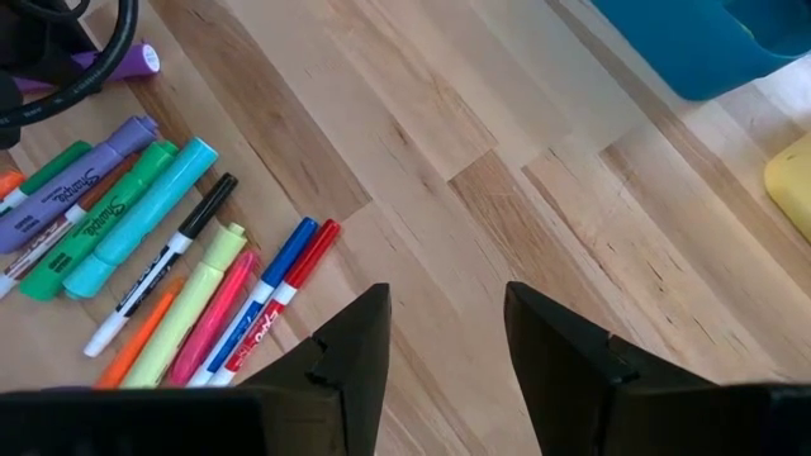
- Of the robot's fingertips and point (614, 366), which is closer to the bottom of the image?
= Point (614, 366)
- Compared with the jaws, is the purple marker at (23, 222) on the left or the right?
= left
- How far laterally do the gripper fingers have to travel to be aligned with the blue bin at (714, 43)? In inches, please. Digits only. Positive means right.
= +6
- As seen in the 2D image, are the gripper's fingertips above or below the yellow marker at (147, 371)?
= Above
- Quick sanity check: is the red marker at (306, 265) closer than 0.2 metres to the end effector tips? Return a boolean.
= True
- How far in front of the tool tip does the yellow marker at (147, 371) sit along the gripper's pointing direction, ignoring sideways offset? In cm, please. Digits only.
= 10
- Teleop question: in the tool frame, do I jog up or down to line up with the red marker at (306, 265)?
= down
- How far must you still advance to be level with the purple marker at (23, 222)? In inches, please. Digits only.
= 6
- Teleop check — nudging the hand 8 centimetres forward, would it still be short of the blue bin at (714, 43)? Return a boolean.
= True
